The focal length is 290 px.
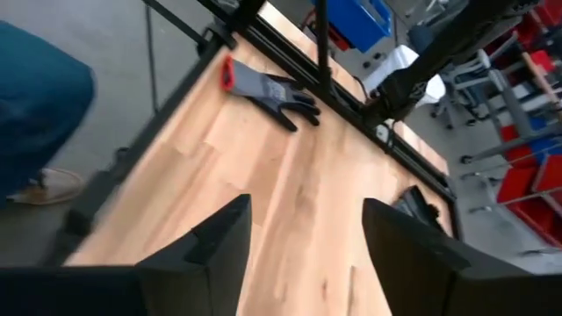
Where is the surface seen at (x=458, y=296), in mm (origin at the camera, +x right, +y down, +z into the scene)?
(35, 27, 57)

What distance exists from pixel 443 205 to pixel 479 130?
4.316 meters

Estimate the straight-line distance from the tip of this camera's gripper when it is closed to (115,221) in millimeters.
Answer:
272

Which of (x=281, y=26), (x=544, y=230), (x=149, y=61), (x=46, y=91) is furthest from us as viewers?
(x=544, y=230)

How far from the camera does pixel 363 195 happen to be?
0.582 metres

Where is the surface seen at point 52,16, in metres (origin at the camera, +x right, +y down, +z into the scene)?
(-0.932, -0.582, 1.140)

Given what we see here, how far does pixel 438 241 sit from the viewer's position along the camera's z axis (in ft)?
0.233

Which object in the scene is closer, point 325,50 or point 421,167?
point 325,50

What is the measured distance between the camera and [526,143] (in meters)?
2.937

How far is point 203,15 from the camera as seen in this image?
1665mm

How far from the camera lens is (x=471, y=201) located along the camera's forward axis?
2.982 metres

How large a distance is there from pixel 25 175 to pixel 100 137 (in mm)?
488

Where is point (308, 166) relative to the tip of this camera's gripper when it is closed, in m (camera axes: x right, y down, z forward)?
(0.037, -0.007, 0.410)

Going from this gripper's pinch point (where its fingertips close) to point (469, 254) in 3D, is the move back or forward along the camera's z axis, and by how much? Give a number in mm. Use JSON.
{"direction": "back", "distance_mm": 44}

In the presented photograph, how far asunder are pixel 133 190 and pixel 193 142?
107 millimetres

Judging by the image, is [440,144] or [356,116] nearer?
[356,116]

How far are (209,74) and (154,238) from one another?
27.8 cm

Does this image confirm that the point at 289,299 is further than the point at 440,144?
No

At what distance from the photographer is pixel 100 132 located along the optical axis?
3.451 ft

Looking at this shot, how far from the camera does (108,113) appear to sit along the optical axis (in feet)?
3.614

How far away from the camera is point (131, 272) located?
3.5cm

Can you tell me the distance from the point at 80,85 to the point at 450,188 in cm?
91.1

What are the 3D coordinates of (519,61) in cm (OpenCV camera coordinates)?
(292.2, -122.0, 347.2)

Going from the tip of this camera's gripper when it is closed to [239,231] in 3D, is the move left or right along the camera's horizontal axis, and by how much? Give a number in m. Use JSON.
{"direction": "left", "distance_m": 0.023}

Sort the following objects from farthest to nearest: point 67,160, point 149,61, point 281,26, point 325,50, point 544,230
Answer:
1. point 544,230
2. point 149,61
3. point 67,160
4. point 281,26
5. point 325,50

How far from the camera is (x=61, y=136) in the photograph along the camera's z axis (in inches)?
19.57

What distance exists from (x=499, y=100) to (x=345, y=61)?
2432mm
